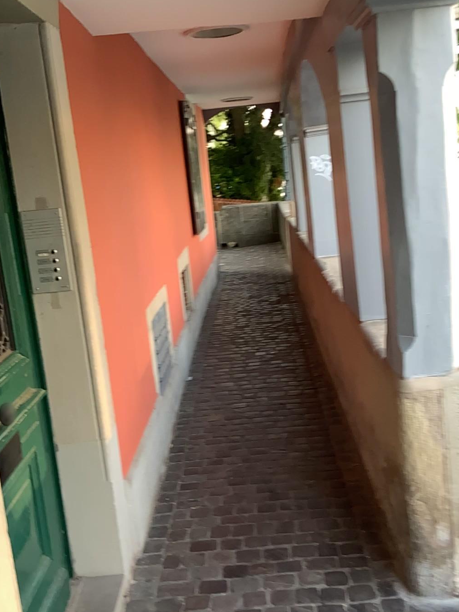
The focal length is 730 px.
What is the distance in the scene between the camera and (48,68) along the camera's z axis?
7.68ft

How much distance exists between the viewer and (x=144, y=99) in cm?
459

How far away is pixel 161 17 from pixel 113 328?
4.05ft

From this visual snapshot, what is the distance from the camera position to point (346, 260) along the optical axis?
10.7 feet

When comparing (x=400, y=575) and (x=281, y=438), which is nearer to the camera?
(x=400, y=575)

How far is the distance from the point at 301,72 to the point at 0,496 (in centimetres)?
405

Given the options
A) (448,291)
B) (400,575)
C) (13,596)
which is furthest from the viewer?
(400,575)

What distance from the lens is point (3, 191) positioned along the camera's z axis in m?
2.31

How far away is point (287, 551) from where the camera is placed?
2.76m

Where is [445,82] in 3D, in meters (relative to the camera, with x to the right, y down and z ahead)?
(0.63, -0.66, 2.15)

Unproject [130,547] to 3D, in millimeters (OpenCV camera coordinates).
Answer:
(-384, 940, 2834)

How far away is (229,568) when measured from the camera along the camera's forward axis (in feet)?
8.76

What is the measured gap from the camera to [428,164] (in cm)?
217

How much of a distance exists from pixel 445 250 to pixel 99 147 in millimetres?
1446

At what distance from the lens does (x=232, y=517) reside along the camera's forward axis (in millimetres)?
3054

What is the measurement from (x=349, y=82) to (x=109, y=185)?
109 cm

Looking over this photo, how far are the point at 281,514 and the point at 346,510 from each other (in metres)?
0.28

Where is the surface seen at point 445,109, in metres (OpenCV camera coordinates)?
(0.64, -0.58, 2.17)

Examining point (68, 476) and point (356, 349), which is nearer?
point (68, 476)

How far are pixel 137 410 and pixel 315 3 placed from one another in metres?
1.93

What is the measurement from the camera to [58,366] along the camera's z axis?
2498mm

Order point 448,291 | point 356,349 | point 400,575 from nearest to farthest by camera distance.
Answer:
point 448,291 < point 400,575 < point 356,349
